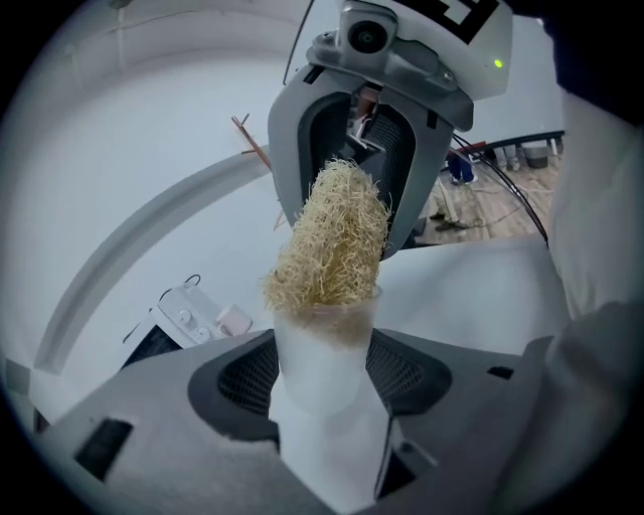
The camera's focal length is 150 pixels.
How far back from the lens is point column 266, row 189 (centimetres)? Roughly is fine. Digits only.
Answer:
101
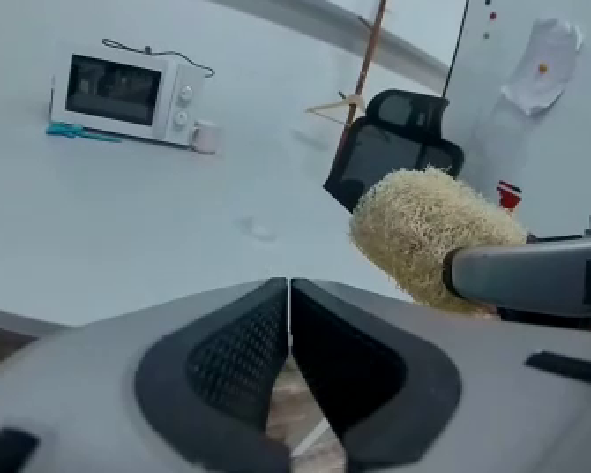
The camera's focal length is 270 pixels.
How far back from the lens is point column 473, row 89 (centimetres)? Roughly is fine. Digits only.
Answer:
81
